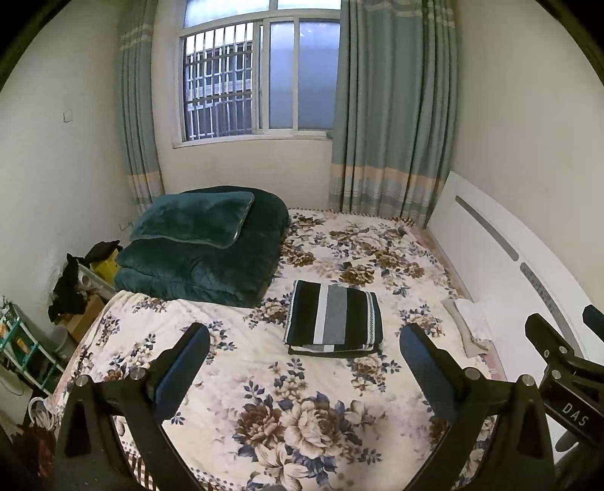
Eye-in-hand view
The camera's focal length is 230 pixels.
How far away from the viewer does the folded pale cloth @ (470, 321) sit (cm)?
around 68.4 cm
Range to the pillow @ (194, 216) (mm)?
around 963 mm
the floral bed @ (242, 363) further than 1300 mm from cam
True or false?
false
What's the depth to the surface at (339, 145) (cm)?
around 127.9 cm
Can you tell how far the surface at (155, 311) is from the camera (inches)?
around 30.6 in
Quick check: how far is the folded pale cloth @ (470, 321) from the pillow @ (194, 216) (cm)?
around 124.7 cm
